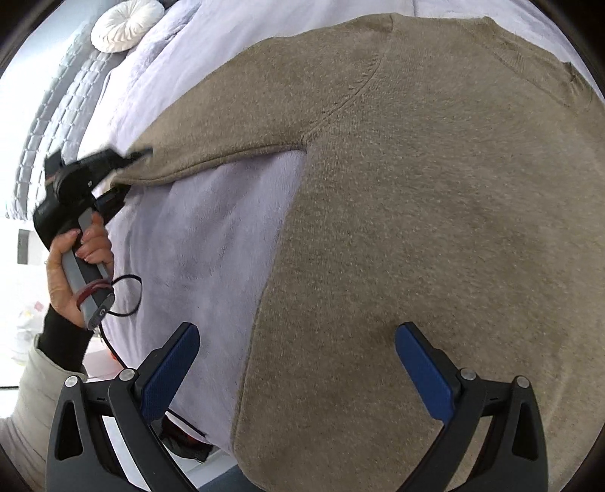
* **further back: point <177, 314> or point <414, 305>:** point <177, 314>
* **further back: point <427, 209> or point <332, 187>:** point <332, 187>
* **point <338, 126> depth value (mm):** 138
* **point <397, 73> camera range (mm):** 121
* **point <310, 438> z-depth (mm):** 124
